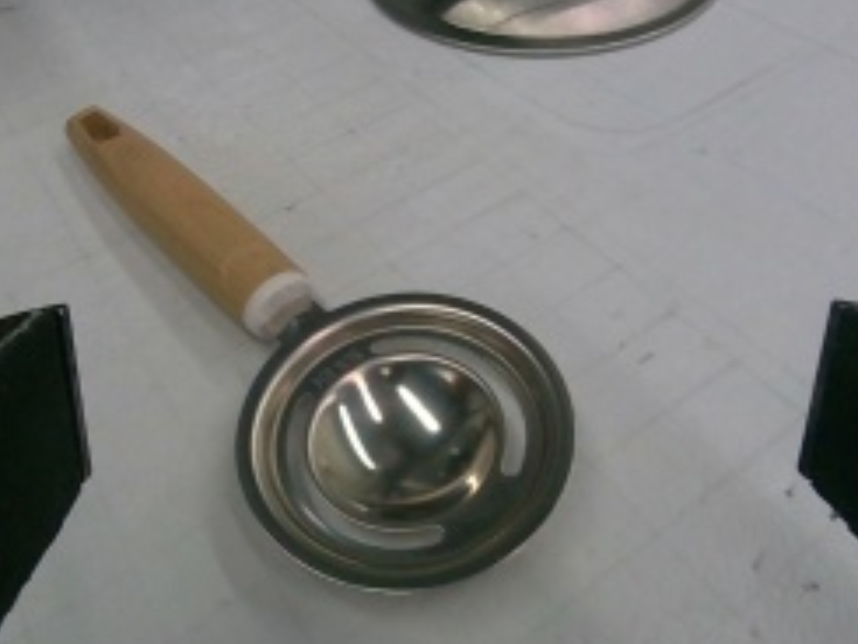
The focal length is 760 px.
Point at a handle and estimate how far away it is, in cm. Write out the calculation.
Pixel: (208, 239)
Edges: (157, 244), (212, 190)
Apparent size = sqrt((212 - 157)^2 + (244 - 190)^2) = 77 px
Physical size: about 2.1 cm
Distance from the camera = focal length * physical size / apparent size = 760 * 2.1 / 77 = 20.7 cm
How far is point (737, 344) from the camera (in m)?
0.18
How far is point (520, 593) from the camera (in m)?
0.15
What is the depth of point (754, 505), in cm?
15.6
